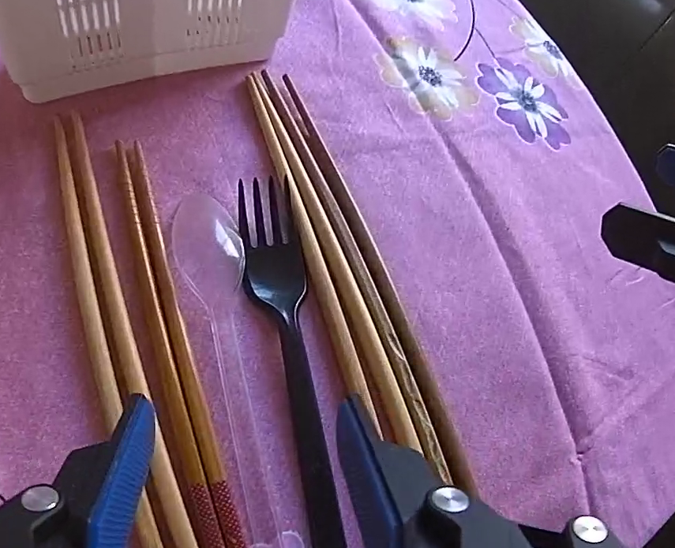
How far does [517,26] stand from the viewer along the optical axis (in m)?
0.323

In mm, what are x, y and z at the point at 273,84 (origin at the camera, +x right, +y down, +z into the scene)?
(-29, -94, 226)

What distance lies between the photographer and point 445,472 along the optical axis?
0.180 m

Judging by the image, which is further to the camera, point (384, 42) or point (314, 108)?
point (384, 42)

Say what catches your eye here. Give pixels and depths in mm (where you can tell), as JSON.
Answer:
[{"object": "black plastic fork", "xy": [289, 325], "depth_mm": 183}, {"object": "clear plastic spoon", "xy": [218, 277]}]

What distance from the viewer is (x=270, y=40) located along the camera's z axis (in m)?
0.220

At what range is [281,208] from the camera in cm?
20.4

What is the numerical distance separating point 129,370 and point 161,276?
39 millimetres

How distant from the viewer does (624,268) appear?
262 mm

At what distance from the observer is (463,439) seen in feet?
0.633

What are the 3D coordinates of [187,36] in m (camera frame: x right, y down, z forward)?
(-0.063, -0.108, 0.193)

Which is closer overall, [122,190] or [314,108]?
[122,190]

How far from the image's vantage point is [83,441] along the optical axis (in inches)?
5.87

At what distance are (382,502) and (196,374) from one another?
0.107 m

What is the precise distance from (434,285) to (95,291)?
0.143 meters

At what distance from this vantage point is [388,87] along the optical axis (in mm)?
251

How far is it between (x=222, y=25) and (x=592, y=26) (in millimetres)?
626

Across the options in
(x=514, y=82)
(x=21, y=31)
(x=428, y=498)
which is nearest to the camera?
(x=428, y=498)
